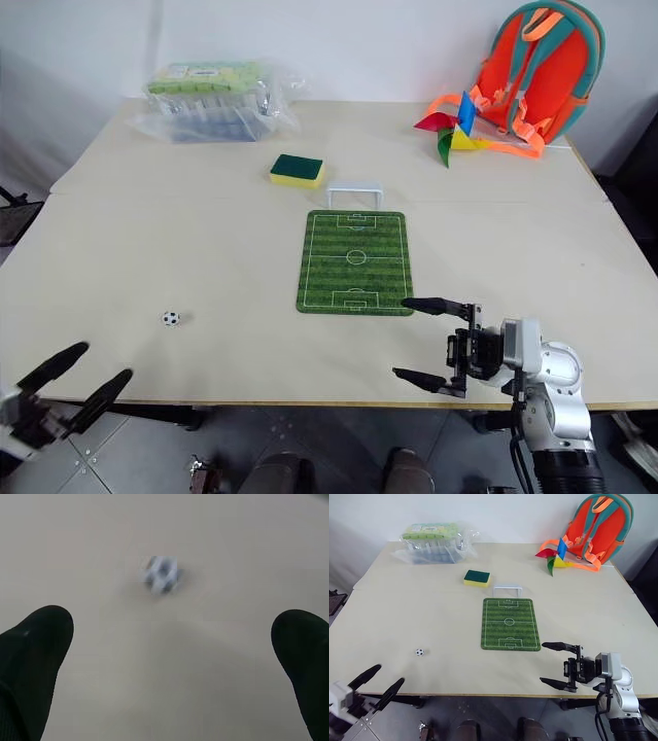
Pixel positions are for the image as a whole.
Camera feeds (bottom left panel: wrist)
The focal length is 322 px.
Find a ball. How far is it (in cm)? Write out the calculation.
Position in the image: (161, 572)
Opposite edges: (146, 573), (178, 577)
Span in pixels = sqrt((178 - 146)^2 + (577 - 573)^2) = 32 px
Physical span: about 2.1 cm
Distance = focal length * physical span / span in pixels = 322 * 2.1 / 32 = 21.1 cm
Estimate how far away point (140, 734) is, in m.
0.126
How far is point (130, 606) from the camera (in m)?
0.185
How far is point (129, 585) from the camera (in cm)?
19.7
